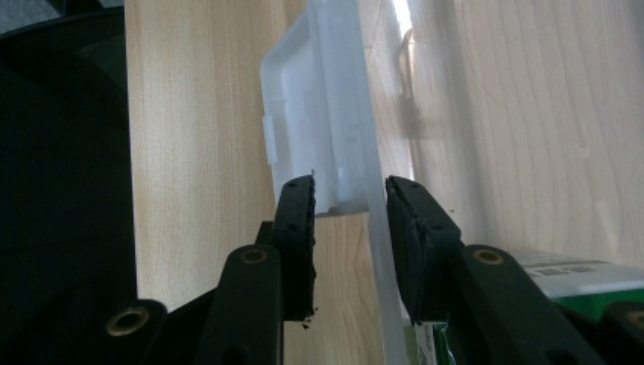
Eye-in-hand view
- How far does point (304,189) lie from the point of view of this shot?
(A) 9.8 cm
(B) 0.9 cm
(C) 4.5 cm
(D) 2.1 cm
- (A)
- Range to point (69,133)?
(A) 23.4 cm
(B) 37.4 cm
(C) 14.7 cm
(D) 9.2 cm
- (A)
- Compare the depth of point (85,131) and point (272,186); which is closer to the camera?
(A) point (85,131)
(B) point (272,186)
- (B)
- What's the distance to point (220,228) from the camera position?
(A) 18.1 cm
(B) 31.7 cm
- (A)
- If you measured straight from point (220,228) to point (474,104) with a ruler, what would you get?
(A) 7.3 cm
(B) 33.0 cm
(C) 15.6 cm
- (C)
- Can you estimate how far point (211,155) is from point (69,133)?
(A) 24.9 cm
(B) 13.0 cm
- (B)
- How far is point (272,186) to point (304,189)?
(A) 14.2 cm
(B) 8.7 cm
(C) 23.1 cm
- (B)
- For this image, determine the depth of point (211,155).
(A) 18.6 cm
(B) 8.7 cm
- (A)
